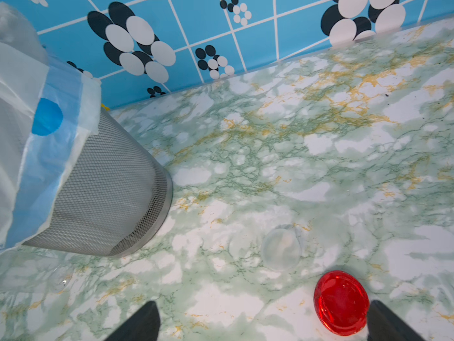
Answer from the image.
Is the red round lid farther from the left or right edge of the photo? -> Left
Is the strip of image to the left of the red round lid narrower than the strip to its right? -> No
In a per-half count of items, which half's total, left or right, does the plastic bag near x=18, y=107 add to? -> Left
